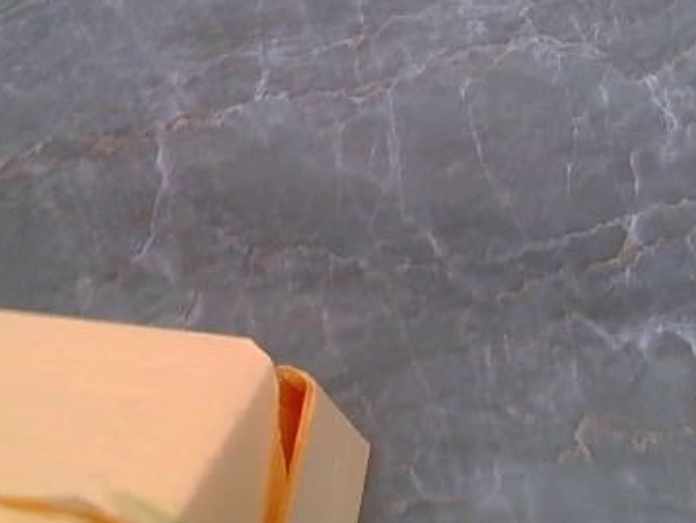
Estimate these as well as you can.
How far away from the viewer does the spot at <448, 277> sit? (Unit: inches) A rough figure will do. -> ~8 in.
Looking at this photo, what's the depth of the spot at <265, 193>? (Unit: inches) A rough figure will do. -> ~9 in.
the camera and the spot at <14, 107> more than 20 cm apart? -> Yes.
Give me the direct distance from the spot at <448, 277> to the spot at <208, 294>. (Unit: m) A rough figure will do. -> ~0.07 m.
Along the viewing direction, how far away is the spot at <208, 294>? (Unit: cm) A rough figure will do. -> ~21 cm.
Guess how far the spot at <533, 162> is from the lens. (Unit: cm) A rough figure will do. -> ~22 cm.
